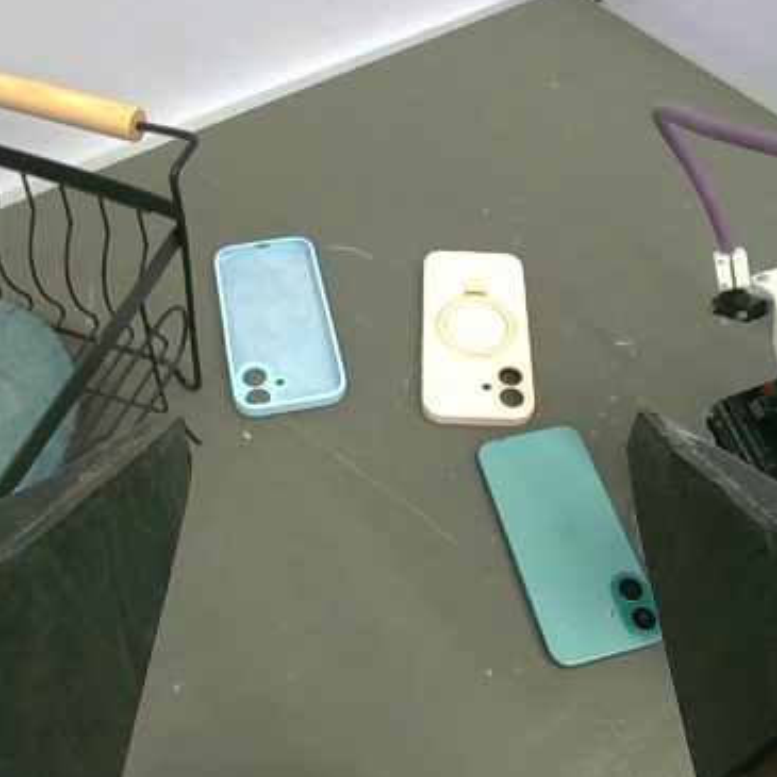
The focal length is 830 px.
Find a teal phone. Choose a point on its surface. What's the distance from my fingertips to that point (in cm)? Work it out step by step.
Where the fingertips would meet: at (405, 436), depth ≈ 14.9 cm
Teal phone: at (575, 560), depth ≈ 49.2 cm
Ahead = object depth − fingertip depth = 49.2 − 14.9 = 34.3 cm
Right of the fingertips ≈ 10.3 cm
Down from the fingertips ≈ 11.8 cm
Straight-line distance = √(ahead² + right² + down²) = √(34.3² + 10.3² + 11.8²) = 37.7 cm
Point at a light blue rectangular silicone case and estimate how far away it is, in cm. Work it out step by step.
Position in the image: (273, 301)
Edges: (224, 335), (330, 316)
Span in the image = √((330 − 224)² + (335 − 316)²) = 108 px
Actual span ≈ 7.7 cm
Depth = focal length × actual span / span in the image = 830 × 7.7 / 108 = 59.2 cm
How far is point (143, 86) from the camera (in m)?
0.722
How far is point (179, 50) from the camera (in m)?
0.721
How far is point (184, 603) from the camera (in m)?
0.473
